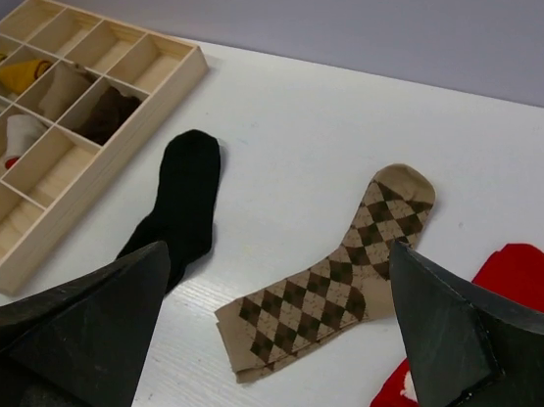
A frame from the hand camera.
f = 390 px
<question>From the tips of the fingers, how far is it to the argyle sock at column 331, row 285? Use centimeters.</question>
<answer>~29.5 cm</answer>
